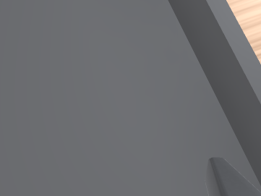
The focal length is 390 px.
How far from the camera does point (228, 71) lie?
0.476ft

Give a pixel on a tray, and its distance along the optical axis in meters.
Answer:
(81, 104), 0.164 meters

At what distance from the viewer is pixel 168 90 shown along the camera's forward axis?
0.548 ft

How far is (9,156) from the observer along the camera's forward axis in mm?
157

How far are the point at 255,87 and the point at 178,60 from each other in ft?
0.152

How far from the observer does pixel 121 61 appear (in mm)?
170

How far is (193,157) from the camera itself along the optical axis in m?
0.160

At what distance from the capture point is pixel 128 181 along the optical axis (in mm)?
156

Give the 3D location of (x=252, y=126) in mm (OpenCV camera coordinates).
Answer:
(45, 10, 143)

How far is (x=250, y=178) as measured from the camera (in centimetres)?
15.9

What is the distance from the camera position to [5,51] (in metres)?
0.169

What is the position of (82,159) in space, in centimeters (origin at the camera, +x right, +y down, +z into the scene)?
(-2.0, 2.5, 15.8)
